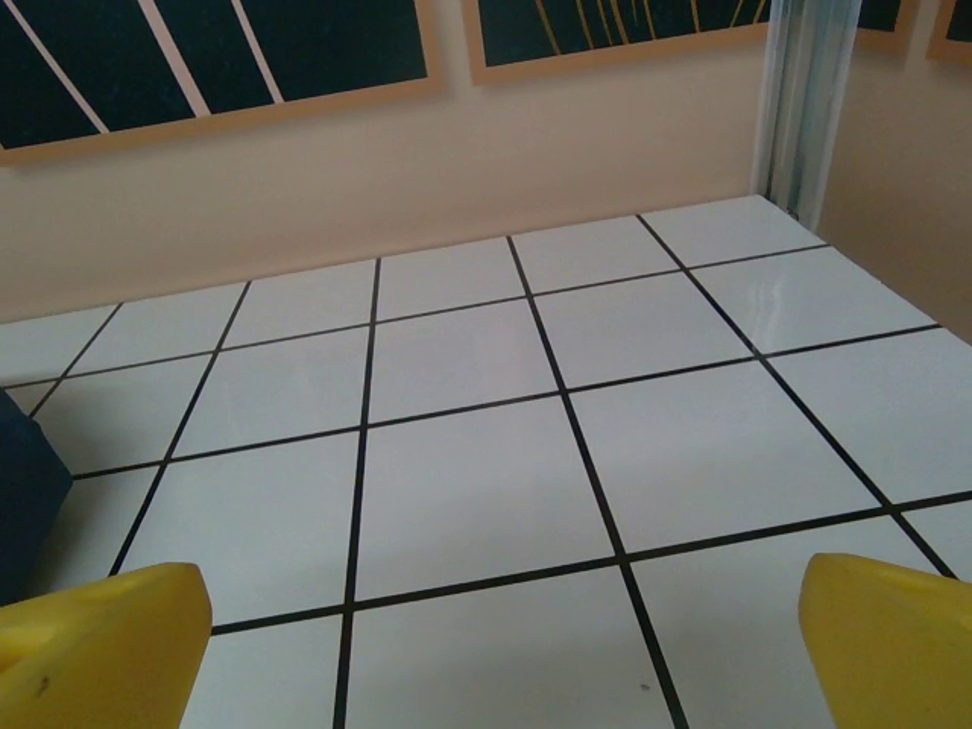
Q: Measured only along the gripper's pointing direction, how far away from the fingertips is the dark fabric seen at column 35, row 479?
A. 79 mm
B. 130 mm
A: B.
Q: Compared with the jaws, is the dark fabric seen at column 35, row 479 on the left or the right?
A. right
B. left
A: B.
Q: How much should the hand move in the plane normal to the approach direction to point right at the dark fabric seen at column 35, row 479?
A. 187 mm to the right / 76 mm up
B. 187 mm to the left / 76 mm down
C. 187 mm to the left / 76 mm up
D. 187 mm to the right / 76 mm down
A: B.
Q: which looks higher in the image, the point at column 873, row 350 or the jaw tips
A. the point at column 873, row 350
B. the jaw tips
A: A.
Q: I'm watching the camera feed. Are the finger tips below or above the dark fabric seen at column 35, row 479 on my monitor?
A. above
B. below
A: B.
